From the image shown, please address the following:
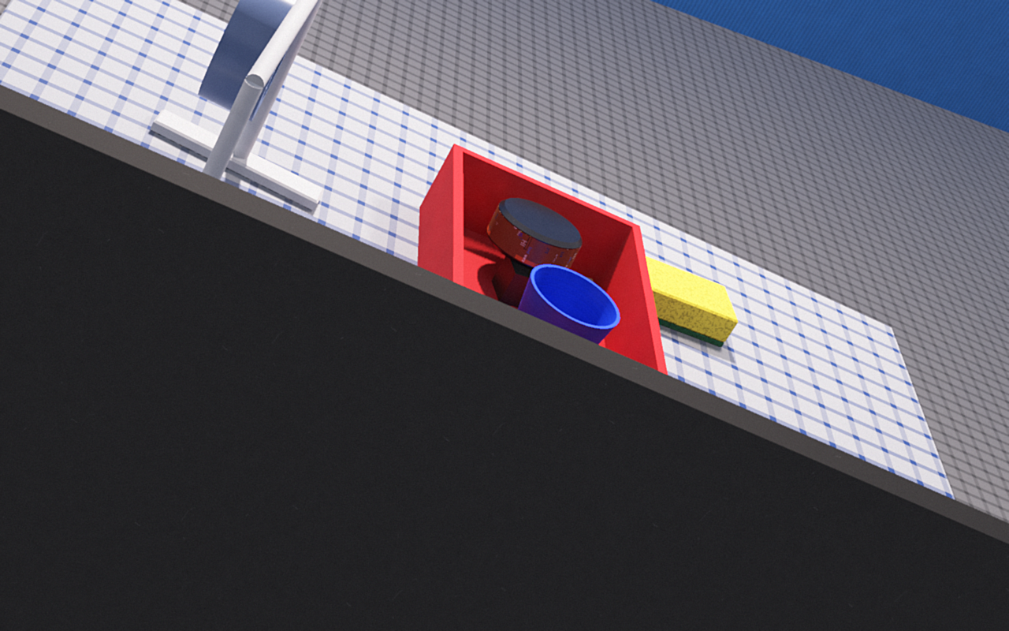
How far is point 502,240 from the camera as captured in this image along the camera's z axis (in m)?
1.586

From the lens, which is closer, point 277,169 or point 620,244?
point 277,169

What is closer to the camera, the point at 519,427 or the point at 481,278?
the point at 519,427

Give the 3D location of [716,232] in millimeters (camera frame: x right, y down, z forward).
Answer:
(505, -199, 4183)

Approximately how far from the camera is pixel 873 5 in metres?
5.693

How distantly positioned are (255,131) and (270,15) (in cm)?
18.0

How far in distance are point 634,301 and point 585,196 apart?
31.6 centimetres

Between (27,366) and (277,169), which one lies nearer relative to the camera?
(27,366)

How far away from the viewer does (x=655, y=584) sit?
86.6cm

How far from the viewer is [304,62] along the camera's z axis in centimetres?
181.6

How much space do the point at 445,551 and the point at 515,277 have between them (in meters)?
0.737

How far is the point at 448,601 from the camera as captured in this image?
87.1 centimetres

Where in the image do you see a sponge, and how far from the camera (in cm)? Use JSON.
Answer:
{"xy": [691, 304], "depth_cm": 170.5}

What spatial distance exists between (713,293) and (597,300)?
10.20 inches

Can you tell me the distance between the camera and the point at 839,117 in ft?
17.683

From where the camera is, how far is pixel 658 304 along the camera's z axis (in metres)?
1.700

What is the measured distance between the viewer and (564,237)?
159.3 cm

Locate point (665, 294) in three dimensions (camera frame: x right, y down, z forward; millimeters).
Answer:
(156, -20, 1695)
